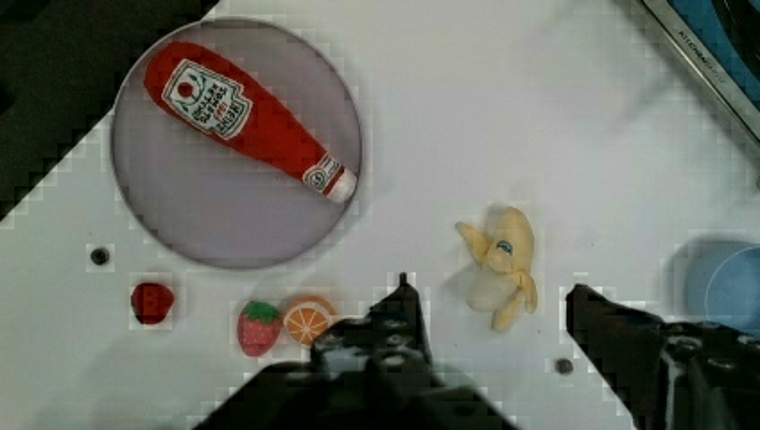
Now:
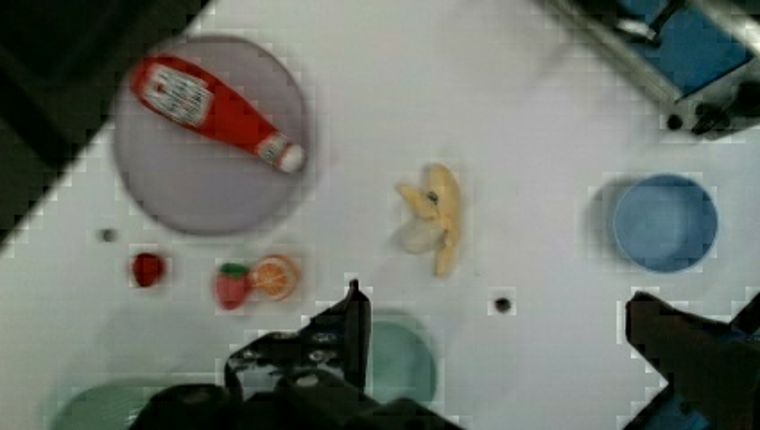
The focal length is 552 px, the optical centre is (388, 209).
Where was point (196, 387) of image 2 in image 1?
on the gripper
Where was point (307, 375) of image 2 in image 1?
on the gripper
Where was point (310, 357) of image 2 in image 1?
on the gripper
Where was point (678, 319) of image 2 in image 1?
on the gripper
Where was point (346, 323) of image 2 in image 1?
on the gripper
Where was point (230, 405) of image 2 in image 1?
on the gripper
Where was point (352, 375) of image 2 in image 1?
on the gripper
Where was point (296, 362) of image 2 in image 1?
on the gripper
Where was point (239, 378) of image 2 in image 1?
on the gripper
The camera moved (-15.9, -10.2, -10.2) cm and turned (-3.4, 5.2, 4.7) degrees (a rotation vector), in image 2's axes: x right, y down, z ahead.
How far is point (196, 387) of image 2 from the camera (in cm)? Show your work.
Same point in image 1: it moves with the camera, so can't triangulate
Estimated depth ≈ 9.7 cm
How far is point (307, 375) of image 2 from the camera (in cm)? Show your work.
Same point in image 1: it moves with the camera, so can't triangulate
Estimated depth ≈ 10.3 cm
